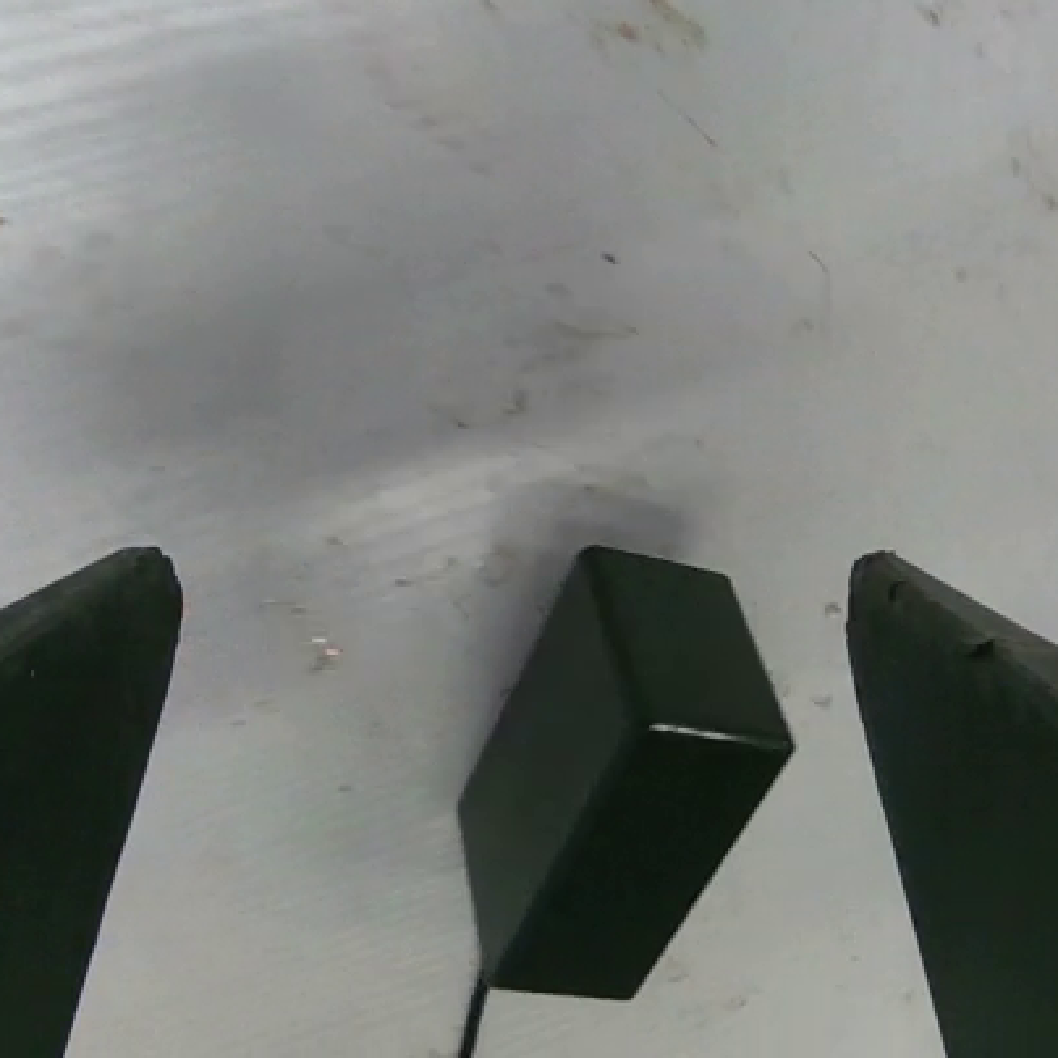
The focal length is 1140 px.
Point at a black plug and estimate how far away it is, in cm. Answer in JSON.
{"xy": [621, 810], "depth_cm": 18.1}
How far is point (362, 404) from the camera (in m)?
0.210
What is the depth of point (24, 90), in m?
0.182
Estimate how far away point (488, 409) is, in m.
0.216
